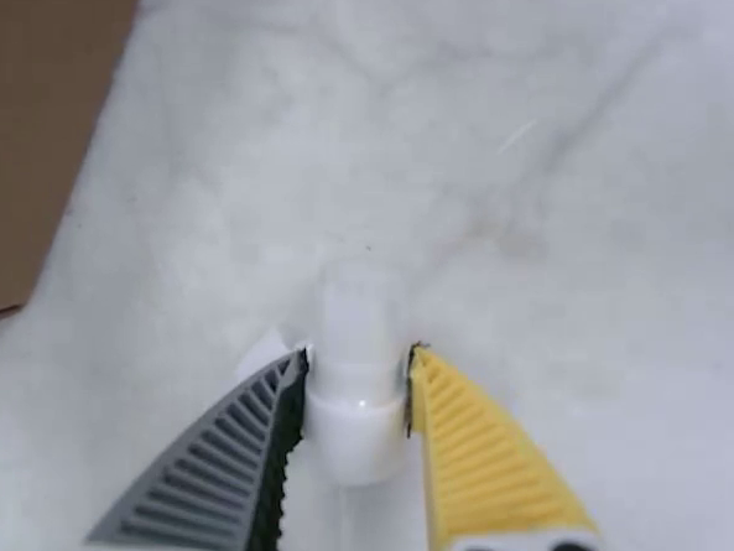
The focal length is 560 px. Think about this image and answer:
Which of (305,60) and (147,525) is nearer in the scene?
(147,525)

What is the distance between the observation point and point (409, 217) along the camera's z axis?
0.466ft

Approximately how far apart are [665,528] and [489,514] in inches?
3.36

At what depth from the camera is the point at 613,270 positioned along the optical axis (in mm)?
135

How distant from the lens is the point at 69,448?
17.6 centimetres

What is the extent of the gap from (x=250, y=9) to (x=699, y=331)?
0.135 meters

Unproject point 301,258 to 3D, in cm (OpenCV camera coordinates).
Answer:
(-1.8, -0.5, 14.9)

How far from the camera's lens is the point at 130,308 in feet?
0.534

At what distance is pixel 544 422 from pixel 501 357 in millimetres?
20

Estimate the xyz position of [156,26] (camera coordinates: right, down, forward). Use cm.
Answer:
(-5.4, -6.4, 14.6)

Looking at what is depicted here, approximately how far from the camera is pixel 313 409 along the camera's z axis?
0.418ft

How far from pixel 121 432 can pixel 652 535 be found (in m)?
0.153

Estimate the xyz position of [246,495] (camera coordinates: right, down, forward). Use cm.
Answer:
(-1.9, 3.5, 8.9)

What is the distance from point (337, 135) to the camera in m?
0.142

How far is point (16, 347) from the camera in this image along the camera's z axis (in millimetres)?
172

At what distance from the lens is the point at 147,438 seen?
170 mm

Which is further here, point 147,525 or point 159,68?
point 159,68

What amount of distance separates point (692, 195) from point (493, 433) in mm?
75

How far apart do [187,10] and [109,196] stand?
54 mm

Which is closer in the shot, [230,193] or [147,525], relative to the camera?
[147,525]

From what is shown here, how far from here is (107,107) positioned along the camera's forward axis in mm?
153
